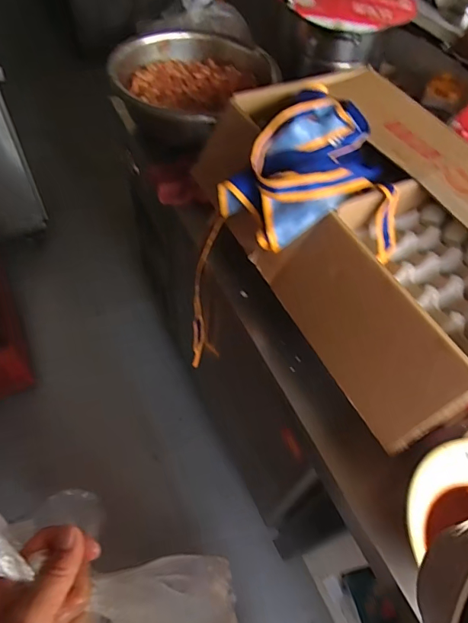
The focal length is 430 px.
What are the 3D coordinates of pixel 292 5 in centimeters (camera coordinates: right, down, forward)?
(12.4, -65.3, 91.7)

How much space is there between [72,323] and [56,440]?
1.644ft

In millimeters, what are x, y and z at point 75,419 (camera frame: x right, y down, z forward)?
(-650, 443, 1765)

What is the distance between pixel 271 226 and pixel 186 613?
0.483m

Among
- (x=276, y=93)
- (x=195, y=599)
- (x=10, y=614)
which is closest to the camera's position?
(x=10, y=614)

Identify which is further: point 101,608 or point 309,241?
point 309,241

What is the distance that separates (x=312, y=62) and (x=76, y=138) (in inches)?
71.18

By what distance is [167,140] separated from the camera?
36.25 inches

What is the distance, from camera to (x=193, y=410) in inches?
53.02

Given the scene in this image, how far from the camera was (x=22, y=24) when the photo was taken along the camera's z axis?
2.027m

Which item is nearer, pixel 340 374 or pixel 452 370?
pixel 452 370

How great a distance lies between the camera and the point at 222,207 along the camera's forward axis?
2.290ft

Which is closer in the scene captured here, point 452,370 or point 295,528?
point 452,370

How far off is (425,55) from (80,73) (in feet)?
6.726

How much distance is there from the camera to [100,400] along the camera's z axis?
189.9 cm

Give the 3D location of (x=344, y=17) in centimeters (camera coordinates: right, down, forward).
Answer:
(23.7, -63.3, 92.3)

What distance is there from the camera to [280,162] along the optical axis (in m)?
0.655

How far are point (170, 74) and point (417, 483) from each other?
96.5cm

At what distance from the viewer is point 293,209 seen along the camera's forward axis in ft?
1.990

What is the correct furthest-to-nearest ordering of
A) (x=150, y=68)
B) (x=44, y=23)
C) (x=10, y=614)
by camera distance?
(x=44, y=23), (x=150, y=68), (x=10, y=614)

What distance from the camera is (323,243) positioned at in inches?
23.14

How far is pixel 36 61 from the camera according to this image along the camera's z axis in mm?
2127

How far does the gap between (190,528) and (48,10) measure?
250.8 centimetres
